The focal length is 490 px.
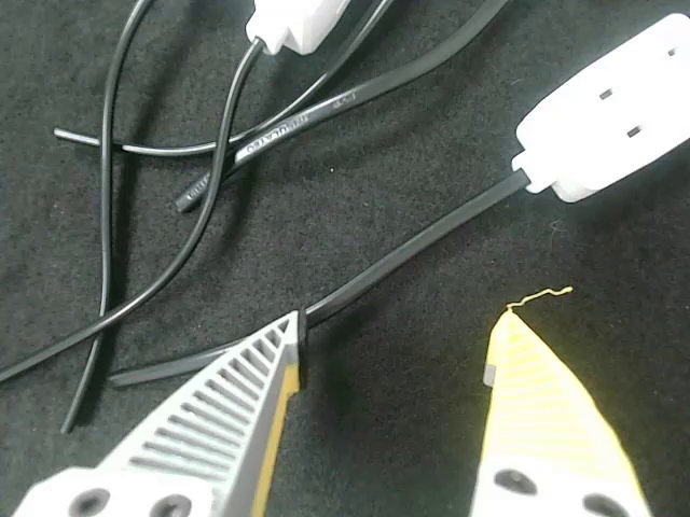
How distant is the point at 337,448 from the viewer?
0.141 meters

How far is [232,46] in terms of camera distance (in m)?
0.162

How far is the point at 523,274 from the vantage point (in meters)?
0.147

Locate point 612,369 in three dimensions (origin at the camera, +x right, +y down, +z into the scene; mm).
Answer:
(79, 32, 143)

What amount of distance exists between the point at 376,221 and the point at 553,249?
0.178ft

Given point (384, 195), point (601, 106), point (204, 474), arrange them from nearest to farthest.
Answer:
point (204, 474)
point (601, 106)
point (384, 195)

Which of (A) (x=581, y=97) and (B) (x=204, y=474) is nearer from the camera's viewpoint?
(B) (x=204, y=474)

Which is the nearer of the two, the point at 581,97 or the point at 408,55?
the point at 581,97

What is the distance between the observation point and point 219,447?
0.086 meters

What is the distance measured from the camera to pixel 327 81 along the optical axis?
15.5 centimetres

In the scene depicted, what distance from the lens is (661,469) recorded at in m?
0.138

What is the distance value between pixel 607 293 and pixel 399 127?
81 millimetres

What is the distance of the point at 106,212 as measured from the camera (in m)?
0.149

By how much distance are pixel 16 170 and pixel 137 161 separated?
0.039m

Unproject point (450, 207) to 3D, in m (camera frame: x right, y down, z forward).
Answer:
(0.033, -0.016, 0.151)

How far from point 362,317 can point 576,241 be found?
69 mm

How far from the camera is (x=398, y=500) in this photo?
0.138 meters
